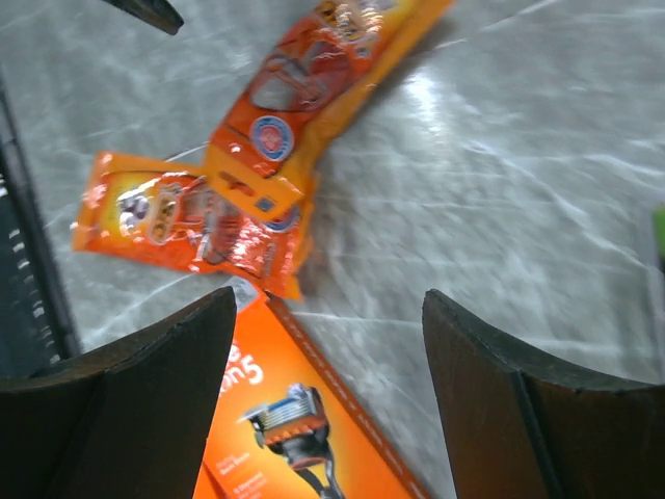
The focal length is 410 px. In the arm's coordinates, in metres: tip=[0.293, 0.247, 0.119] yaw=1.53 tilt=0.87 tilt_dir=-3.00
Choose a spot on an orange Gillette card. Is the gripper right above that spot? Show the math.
Orange Gillette card: pixel (292, 436)
Spot straight below the gripper: (371, 272)
Offset right in the image ≈ -0.044 m
Offset up in the image ≈ -0.099 m
Image right, in the arm's axes = (cos(yaw), sin(yaw)) = (cos(1.53), sin(1.53)) = (0.041, 0.999)
Image up, in the arm's axes = (-sin(yaw), cos(yaw)) = (-0.999, 0.041)
Move = offset right × image right + offset up × image up = -0.044 × (0.041, 0.999) + (-0.099) × (-0.999, 0.041) = (0.097, -0.048) m
Goal = tip + move = (0.293, 0.247) + (0.097, -0.048) = (0.390, 0.199) m
Distance to move = √(0.097² + (-0.048)²) = 0.108 m
Lined up (within 0.02 m)? 0.108 ≥ 0.02, so no
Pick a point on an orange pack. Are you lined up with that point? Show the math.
Orange pack: pixel (306, 93)
Spot straight below the gripper: (371, 272)
Offset right in the image ≈ -0.031 m
Offset up in the image ≈ 0.102 m
Image right, in the arm's axes = (cos(yaw), sin(yaw)) = (cos(1.53), sin(1.53)) = (0.041, 0.999)
Image up, in the arm's axes = (-sin(yaw), cos(yaw)) = (-0.999, 0.041)
Move = offset right × image right + offset up × image up = -0.031 × (0.041, 0.999) + 0.102 × (-0.999, 0.041) = (-0.103, -0.027) m
Goal = tip + move = (0.293, 0.247) + (-0.103, -0.027) = (0.190, 0.220) m
Distance to move = √((-0.103)² + (-0.027)²) = 0.106 m
Lined up (within 0.02 m)? 0.106 ≥ 0.02, so no
